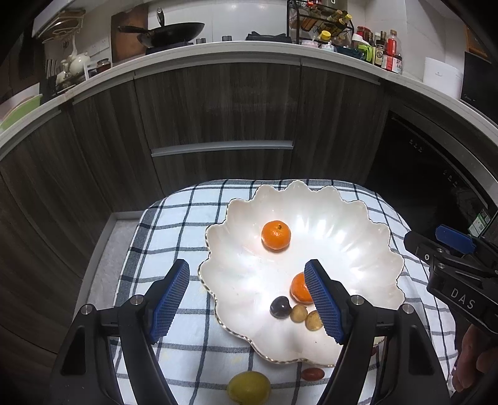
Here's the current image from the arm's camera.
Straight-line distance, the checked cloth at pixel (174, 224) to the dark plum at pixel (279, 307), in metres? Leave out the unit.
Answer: 0.235
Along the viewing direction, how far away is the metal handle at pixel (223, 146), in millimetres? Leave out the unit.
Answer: 708
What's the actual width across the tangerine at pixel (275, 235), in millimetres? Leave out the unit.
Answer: 46
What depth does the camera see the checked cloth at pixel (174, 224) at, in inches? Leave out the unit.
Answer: 13.4
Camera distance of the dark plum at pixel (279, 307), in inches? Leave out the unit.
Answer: 8.4
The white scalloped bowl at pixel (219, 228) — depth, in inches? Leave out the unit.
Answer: 10.4
